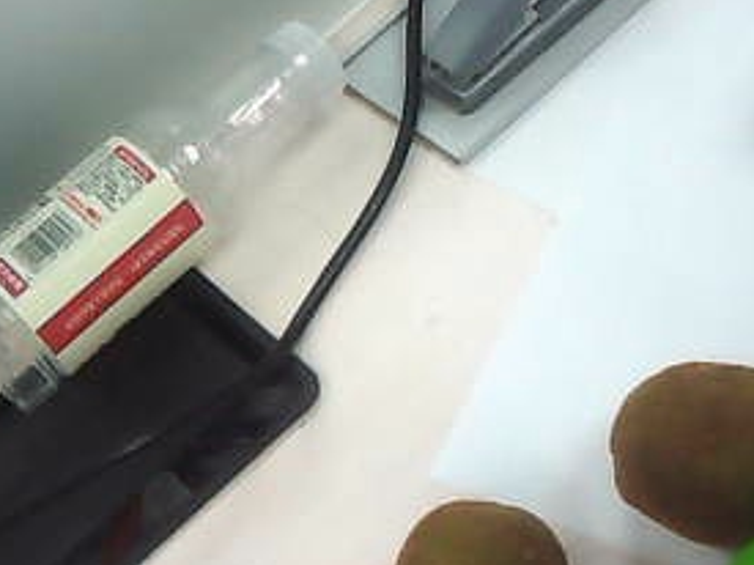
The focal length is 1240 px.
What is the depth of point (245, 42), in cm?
56.4
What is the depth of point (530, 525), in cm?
39.8
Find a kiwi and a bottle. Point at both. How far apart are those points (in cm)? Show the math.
Kiwi: pixel (730, 451), depth ≈ 38.4 cm
Bottle: pixel (132, 218), depth ≈ 50.1 cm
Difference in the image plane ≈ 21.4 cm
Depth difference = 50.1 − 38.4 = 11.7 cm
Straight-line distance = √(difference in the image plane² + depth difference²) = √(21.4² + 11.7²) = 24.4 cm
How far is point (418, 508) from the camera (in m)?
0.460
